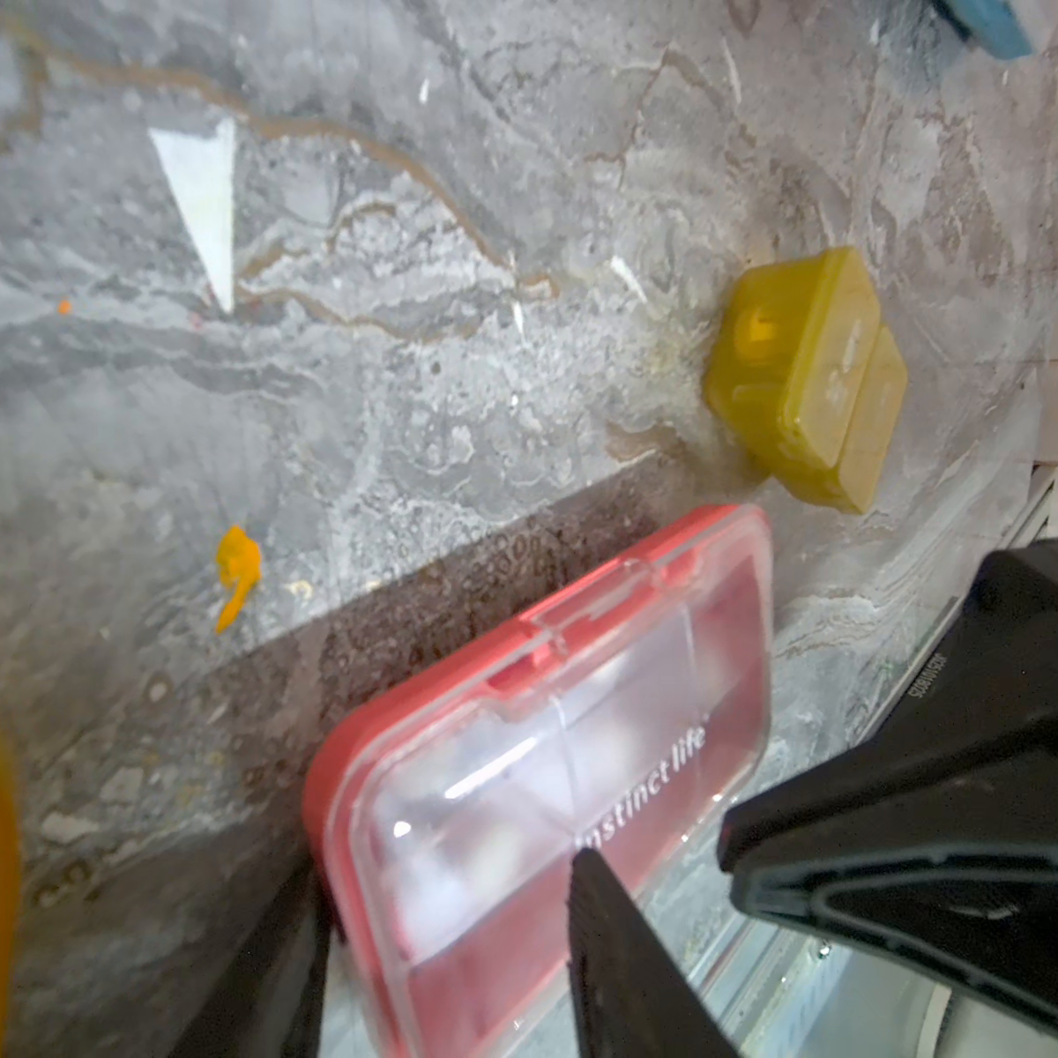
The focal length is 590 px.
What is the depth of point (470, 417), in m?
0.101
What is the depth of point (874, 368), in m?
0.144
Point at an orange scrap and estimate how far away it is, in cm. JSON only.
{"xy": [237, 572], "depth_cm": 8.0}
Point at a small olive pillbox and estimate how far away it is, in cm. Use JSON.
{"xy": [808, 375], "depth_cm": 12.6}
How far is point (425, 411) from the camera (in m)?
0.095
